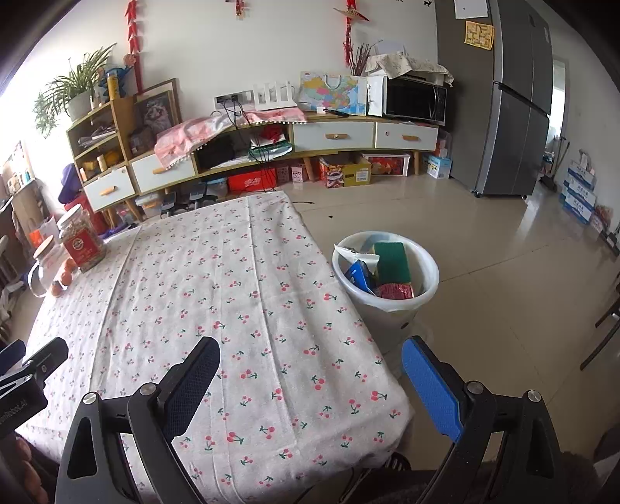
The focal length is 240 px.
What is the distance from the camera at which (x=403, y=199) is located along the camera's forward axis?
1186 mm

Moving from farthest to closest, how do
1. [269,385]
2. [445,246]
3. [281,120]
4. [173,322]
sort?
[281,120] → [445,246] → [173,322] → [269,385]

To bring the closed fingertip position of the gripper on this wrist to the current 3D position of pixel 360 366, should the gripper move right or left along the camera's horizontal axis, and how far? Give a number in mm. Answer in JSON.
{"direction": "right", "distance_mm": 54}

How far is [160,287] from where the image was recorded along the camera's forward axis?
353 mm

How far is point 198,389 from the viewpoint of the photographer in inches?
3.22

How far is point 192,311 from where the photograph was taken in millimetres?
315

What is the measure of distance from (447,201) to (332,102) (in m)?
0.897

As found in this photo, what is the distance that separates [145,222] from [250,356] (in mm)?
1382

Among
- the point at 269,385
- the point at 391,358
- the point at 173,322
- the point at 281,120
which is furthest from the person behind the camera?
the point at 281,120

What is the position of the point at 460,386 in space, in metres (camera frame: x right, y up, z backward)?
(0.053, -0.041, -0.067)

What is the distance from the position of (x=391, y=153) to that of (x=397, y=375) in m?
1.363

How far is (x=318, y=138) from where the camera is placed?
1.143 meters

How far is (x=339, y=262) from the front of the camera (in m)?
0.389

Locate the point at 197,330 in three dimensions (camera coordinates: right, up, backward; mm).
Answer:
(-154, -77, -291)

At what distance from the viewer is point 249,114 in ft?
3.306

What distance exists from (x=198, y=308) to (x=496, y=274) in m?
1.017

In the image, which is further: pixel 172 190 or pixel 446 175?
pixel 446 175

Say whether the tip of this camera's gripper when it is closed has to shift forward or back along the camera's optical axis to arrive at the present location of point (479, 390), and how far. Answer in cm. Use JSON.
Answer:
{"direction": "back", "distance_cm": 6.7}

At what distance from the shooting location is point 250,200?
1.763ft

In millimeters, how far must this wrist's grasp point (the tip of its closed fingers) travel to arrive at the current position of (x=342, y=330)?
168

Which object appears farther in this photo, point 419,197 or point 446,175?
point 446,175

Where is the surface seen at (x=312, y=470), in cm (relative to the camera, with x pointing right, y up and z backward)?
(0.1, -18.6, -16.9)

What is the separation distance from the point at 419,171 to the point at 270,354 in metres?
1.695

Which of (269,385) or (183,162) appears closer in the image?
(269,385)

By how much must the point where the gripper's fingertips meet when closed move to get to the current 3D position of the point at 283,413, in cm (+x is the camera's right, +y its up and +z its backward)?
(-3.0, -10.5, -8.2)

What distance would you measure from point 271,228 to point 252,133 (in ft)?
3.405

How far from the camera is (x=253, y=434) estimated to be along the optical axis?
19.4cm
